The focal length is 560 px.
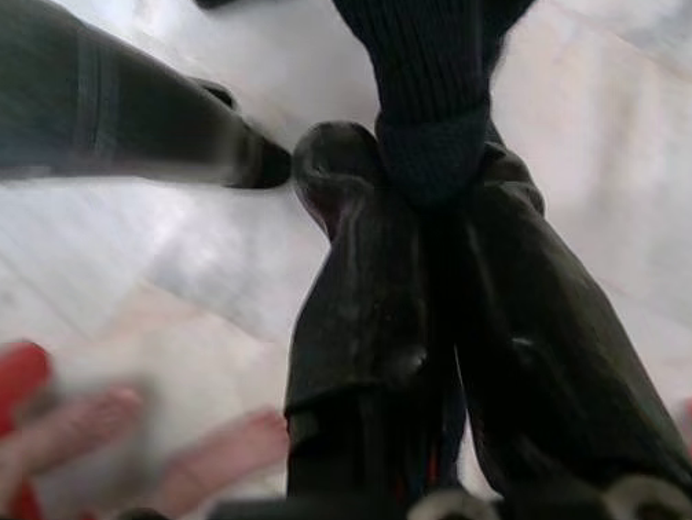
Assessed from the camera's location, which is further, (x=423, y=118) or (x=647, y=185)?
(x=647, y=185)

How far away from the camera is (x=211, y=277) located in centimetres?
79.7

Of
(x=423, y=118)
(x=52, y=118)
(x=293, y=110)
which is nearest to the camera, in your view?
(x=423, y=118)

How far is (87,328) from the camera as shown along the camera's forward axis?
82.5 cm

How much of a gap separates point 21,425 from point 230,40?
2.057 feet

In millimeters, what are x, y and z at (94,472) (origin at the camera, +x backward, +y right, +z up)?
(-878, -381, -322)

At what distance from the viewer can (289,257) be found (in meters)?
0.782

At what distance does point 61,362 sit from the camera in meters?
0.842

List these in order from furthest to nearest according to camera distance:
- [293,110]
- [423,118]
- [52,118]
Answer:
1. [293,110]
2. [52,118]
3. [423,118]

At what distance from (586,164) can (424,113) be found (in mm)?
783

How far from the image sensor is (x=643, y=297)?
2.618 ft

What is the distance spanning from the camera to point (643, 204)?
0.769 metres

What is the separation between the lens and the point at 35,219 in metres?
0.797

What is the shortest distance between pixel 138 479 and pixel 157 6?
688 millimetres

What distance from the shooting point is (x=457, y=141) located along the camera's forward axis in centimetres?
6.9

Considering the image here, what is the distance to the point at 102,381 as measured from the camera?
2.771 ft

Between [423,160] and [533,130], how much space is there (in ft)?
2.488

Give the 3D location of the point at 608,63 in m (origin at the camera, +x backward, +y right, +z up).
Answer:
(-0.738, 0.369, 0.274)

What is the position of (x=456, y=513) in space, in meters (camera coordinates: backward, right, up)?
(-0.064, 0.013, -0.029)

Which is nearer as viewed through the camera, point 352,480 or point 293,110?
point 352,480

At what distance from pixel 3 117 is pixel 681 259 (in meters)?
0.847

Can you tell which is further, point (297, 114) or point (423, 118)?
point (297, 114)

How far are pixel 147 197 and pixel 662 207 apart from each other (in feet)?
2.401
